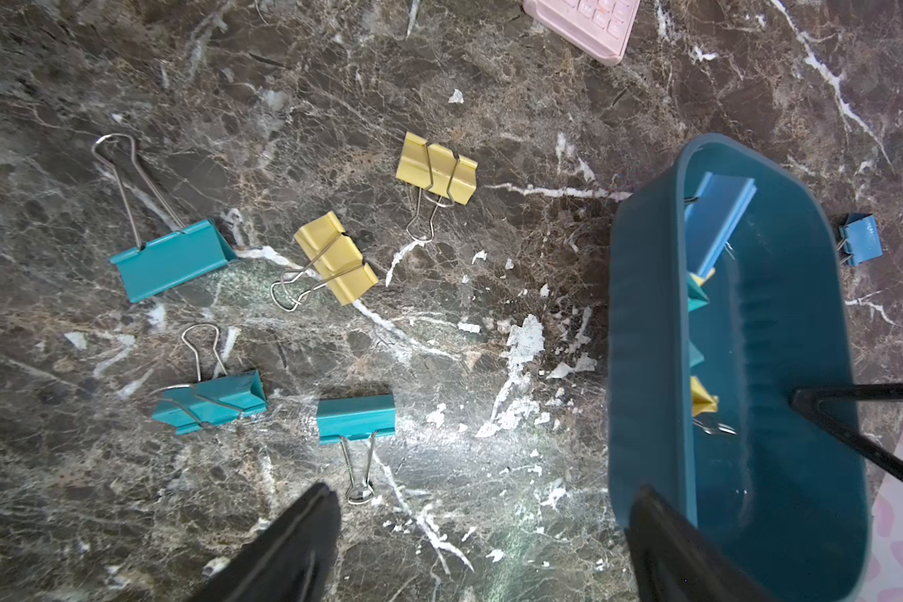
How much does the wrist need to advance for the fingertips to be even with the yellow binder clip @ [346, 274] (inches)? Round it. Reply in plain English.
Along where the gripper points, the separation between its tips and the yellow binder clip @ [346, 274] is 5 inches.
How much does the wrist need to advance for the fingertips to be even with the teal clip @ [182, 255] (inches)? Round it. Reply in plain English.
Along where the gripper points, the separation between its tips and the teal clip @ [182, 255] is 5 inches.
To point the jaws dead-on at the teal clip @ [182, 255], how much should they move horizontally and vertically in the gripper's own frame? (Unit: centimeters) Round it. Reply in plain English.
To line the gripper up with the teal clip @ [182, 255] in its own frame, it should move 16 centimeters left and 3 centimeters up.
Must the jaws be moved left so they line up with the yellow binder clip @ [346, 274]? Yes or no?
Yes
